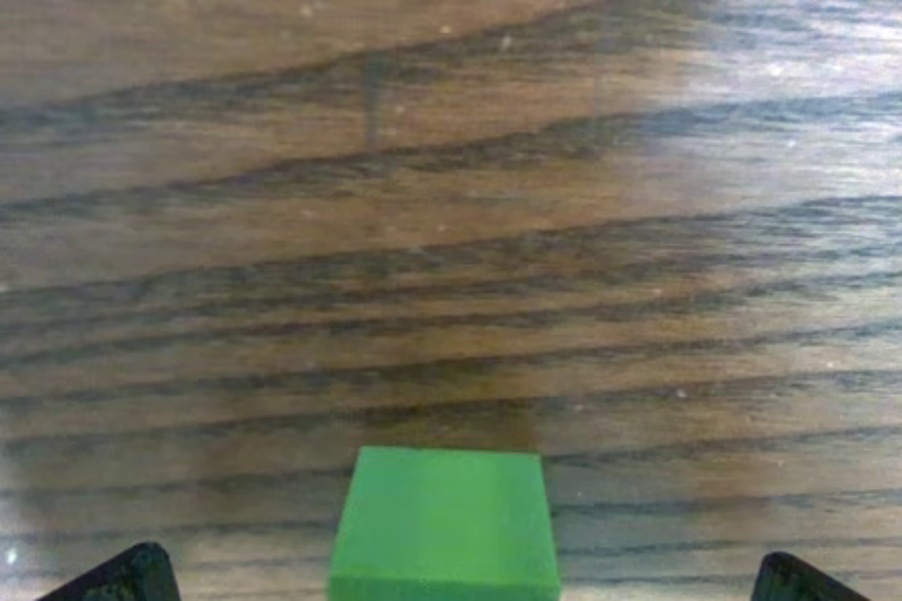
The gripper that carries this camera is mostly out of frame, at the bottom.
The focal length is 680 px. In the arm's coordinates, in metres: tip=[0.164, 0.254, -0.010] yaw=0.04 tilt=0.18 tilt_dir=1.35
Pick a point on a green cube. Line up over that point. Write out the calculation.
Green cube: pixel (436, 589)
Going straight down, the gripper lands at: (466, 578)
Offset right in the picture ≈ -0.002 m
Offset up in the picture ≈ 0.016 m
Picture right, in the arm's axes = (cos(yaw), sin(yaw)) = (cos(0.04), sin(0.04)) = (0.999, 0.040)
Picture up, in the arm's axes = (-sin(yaw), cos(yaw)) = (-0.040, 0.999)
Move = offset right × picture right + offset up × picture up = -0.002 × (0.999, 0.040) + 0.016 × (-0.040, 0.999) = (-0.003, 0.016) m
Target = tip + move = (0.164, 0.254) + (-0.003, 0.016) = (0.161, 0.270) m
Length of the move = √((-0.003)² + 0.016²) = 0.016 m
Lined up to begin with (within 0.02 m)? 0.016 < 0.02, so yes
